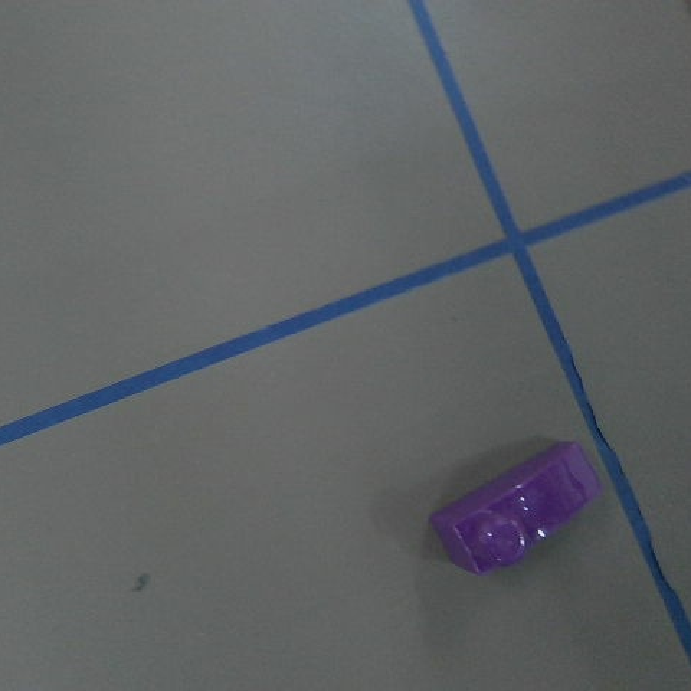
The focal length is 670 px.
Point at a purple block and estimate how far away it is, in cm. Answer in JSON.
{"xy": [490, 526], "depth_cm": 34.5}
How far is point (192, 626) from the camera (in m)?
0.37
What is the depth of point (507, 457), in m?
0.40
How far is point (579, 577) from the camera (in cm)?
39.2
